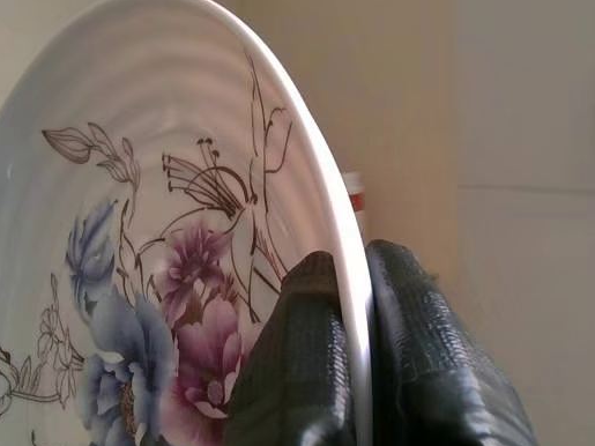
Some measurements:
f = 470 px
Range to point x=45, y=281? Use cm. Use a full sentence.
In camera coordinates, point x=45, y=281 has a depth of 18.4 cm.
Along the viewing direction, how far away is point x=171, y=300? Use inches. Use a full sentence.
Point x=171, y=300 has a depth from the camera of 5.6 in.
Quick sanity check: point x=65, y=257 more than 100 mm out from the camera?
yes
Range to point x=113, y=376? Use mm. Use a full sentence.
Along the camera's viewing axis, point x=113, y=376 is 154 mm out.
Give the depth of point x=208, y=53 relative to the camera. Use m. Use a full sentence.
In this image, the depth of point x=208, y=53 is roughly 0.125 m.
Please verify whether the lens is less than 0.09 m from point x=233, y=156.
no
